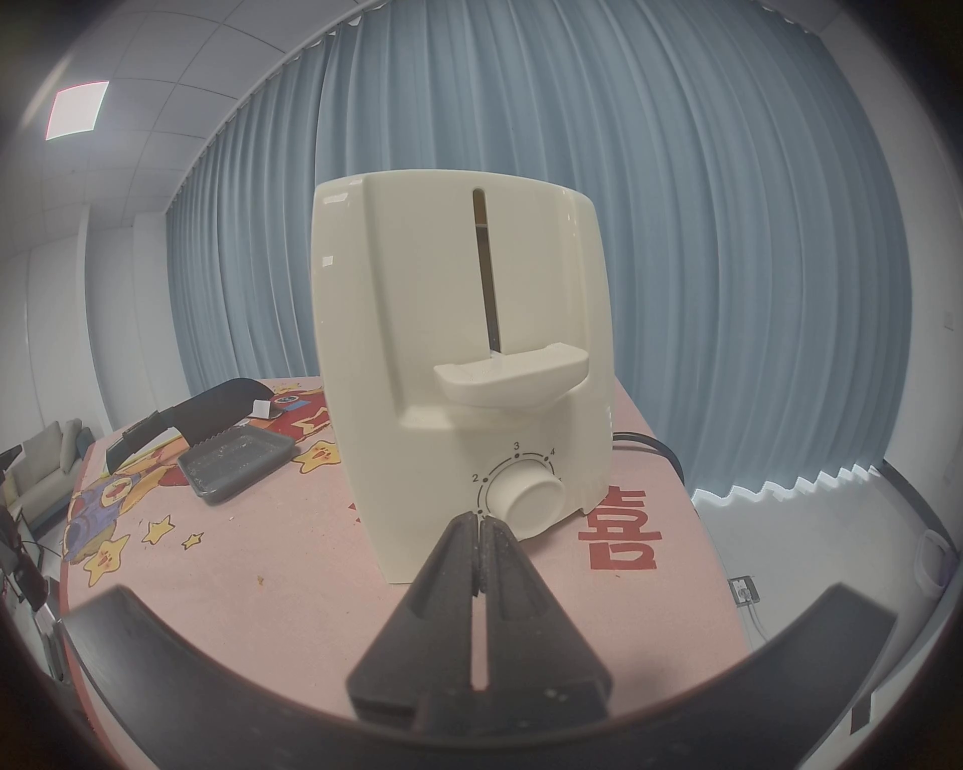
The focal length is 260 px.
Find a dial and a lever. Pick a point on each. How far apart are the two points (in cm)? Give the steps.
Dial: pixel (528, 498), depth ≈ 9.1 cm
Lever: pixel (512, 373), depth ≈ 7.2 cm
Offset in the image plane ≈ 4.6 cm
Depth offset = 9.1 - 7.2 = 1.9 cm
Total distance = sqrt(offset in the image plane^2 + depth offset^2) = sqrt(4.6^2 + 1.9^2) = 5.0 cm
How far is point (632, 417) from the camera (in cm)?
22.7
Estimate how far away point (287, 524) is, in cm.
13.2
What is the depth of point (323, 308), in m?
0.07
